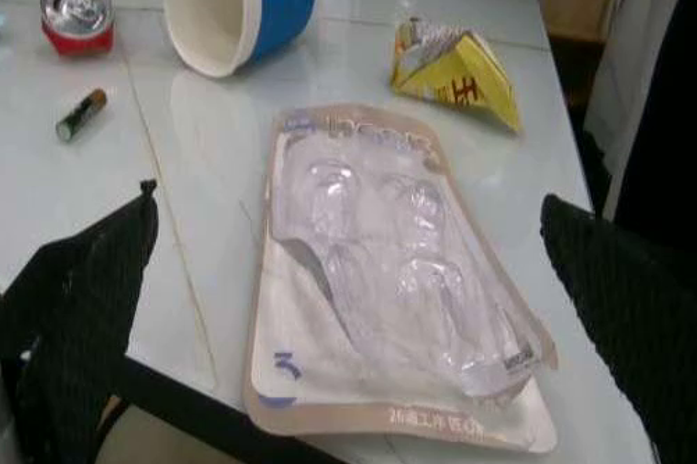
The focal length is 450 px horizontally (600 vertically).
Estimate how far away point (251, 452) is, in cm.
16.1
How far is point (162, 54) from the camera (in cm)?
37.4
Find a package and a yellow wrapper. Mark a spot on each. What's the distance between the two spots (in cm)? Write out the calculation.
Package: pixel (394, 325), depth ≈ 16.9 cm
Yellow wrapper: pixel (443, 64), depth ≈ 32.2 cm
Offset in the image plane ≈ 12.7 cm
Depth offset = 32.2 − 16.9 = 15.3 cm
Distance = √(offset in the image plane² + depth offset²) = √(12.7² + 15.3²) = 19.9 cm
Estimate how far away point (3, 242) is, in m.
0.205
